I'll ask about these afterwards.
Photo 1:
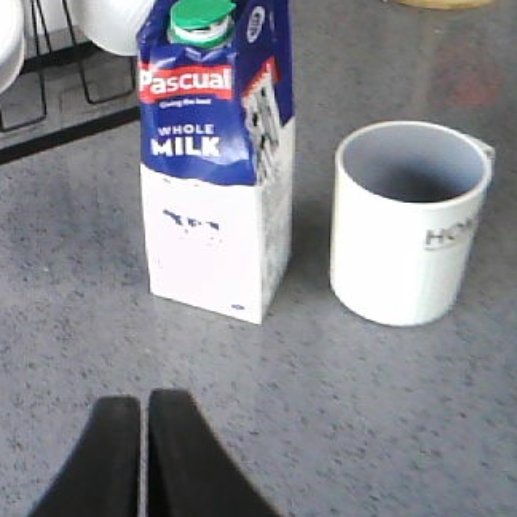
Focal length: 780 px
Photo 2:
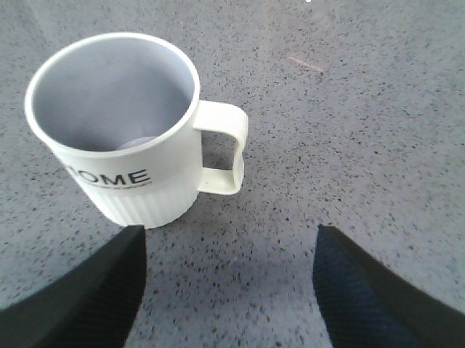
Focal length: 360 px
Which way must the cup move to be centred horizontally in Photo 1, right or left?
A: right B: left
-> B
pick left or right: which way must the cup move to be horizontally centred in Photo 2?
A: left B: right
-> B
